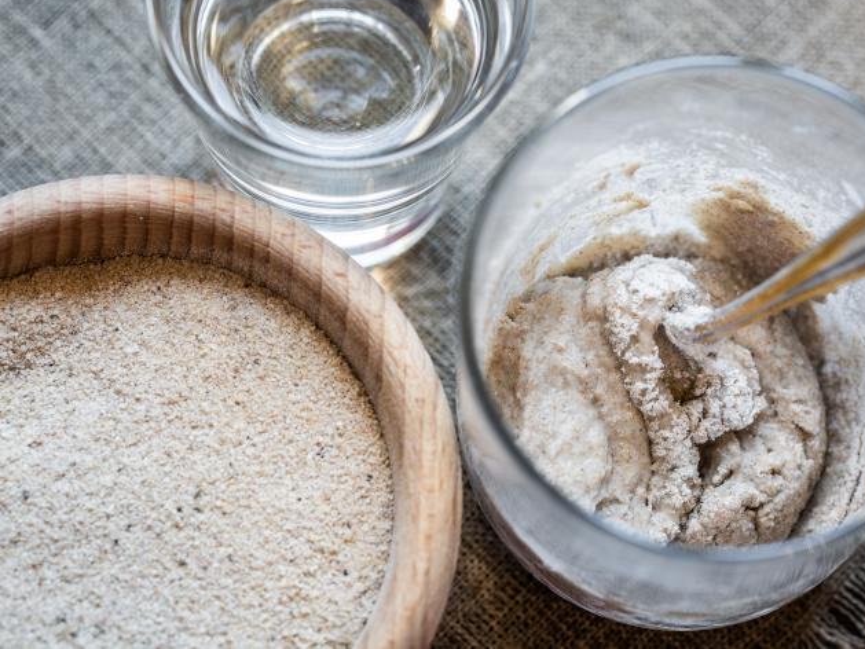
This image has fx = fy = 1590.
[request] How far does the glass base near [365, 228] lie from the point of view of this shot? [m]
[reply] 0.341 m
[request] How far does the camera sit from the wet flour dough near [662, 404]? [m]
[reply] 0.316 m
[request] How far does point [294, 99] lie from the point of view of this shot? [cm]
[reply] 34.8 cm
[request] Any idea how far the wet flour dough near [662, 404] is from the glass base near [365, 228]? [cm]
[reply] 7.5 cm
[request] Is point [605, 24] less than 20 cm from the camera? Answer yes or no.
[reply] no
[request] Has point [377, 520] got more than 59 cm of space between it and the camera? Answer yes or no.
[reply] no
